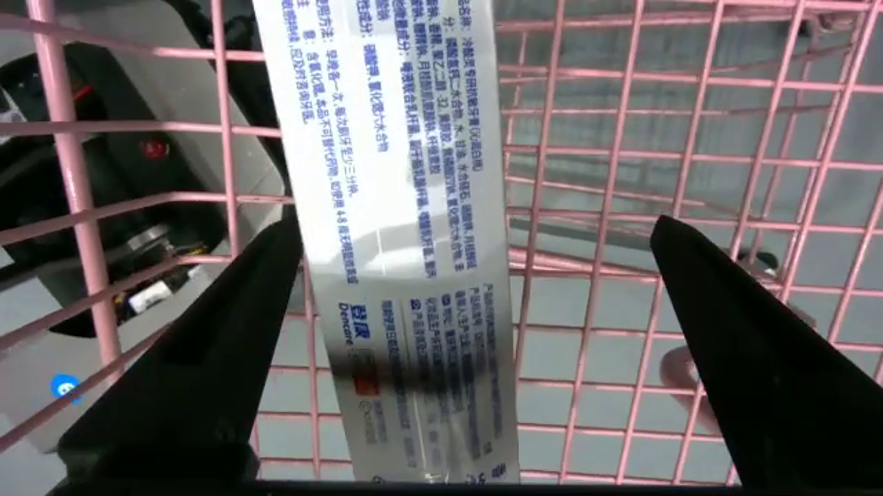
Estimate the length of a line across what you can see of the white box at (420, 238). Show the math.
Physical span ≈ 4.0 cm
Endpoints: (303, 247), (507, 233)
Apparent span = √((507 - 303)² + (247 - 233)²) = 204 px
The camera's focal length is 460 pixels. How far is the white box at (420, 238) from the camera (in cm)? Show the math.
Depth = focal length × physical span / apparent span = 460 × 4.0 / 204 = 9.0 cm
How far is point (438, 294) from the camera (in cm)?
9.1
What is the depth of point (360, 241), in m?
0.09
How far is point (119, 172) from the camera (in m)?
0.55
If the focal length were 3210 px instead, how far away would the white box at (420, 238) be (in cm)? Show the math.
Depth = focal length × physical span / apparent span = 3210 × 4.0 / 204 = 62.9 cm
